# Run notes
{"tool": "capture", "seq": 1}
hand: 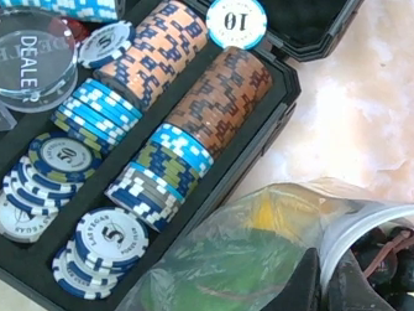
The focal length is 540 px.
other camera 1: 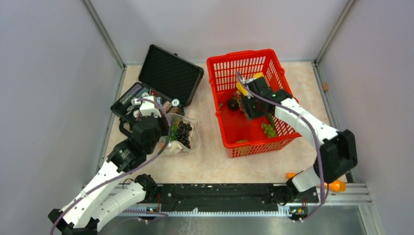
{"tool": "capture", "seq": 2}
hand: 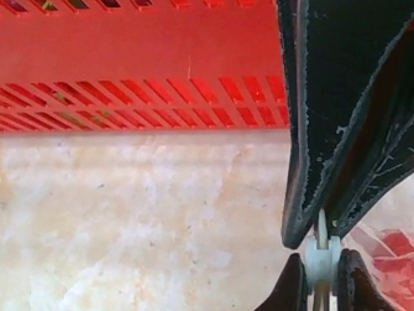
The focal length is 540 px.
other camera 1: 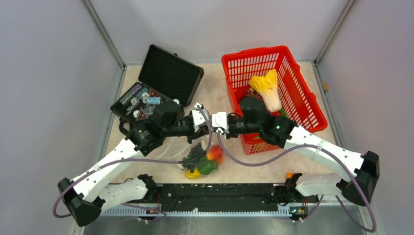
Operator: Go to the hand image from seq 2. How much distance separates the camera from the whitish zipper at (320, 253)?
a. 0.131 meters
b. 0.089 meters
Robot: a.
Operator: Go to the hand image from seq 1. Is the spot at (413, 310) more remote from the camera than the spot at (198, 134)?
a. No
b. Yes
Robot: a.
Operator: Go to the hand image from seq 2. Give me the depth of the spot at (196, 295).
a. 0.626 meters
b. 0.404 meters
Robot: b.
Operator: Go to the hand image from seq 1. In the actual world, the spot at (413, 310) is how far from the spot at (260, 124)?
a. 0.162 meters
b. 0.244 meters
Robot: a.
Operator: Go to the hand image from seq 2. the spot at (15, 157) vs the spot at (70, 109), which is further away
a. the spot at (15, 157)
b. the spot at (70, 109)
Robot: a.
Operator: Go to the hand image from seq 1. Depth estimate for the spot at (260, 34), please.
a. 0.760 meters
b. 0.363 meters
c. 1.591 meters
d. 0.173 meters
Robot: b.
